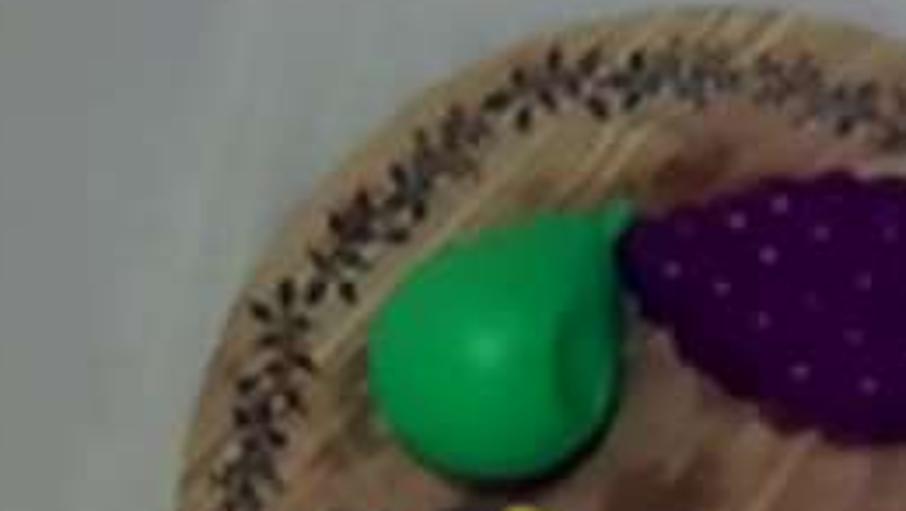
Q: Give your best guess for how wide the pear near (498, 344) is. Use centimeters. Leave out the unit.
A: 7.1
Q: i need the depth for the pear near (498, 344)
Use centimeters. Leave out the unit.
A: 36.3
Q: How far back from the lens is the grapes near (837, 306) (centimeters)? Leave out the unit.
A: 34.0
